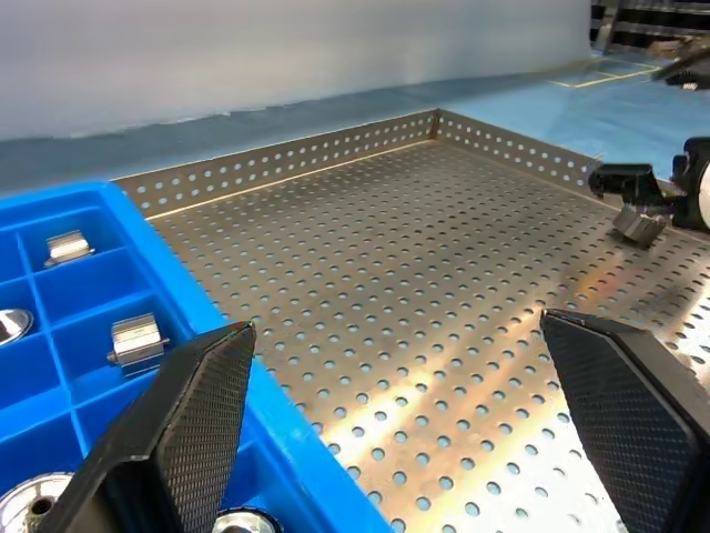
> Does the lone roller at (635,224) appear deeper in the image than the spot at pixel (321,96)? (Y/N)
N
> Could you figure out which of the spot at pixel (675,348) and the spot at pixel (422,443) is farther away? Reply in plain English.
The spot at pixel (675,348) is further away.
> In terms of distance from the camera, does the spot at pixel (496,388) exceed the spot at pixel (495,301)? (Y/N)
N
> is the spot at pixel (682,392) closer than 3 cm to the camera
(Y/N)
N
> How far is the spot at pixel (440,360) from me, looking through this camera? Reply in plain English.
28.1 cm or so.
